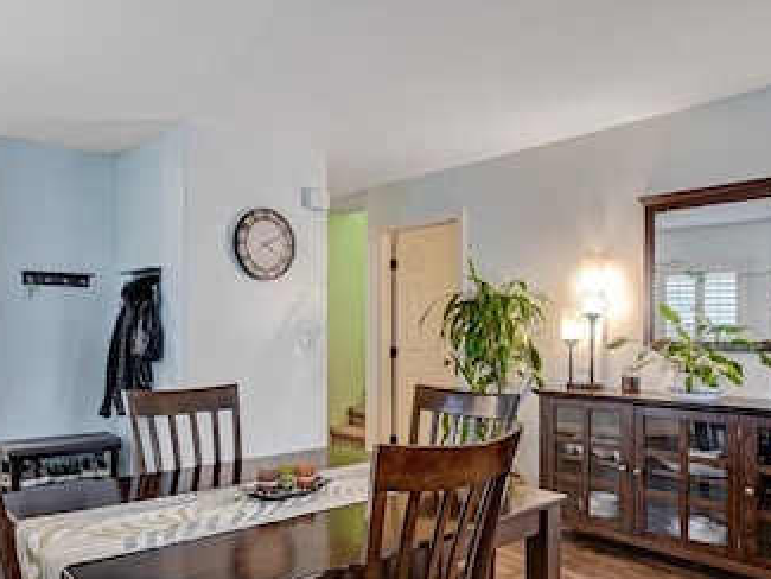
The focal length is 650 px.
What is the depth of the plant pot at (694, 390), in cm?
323.3
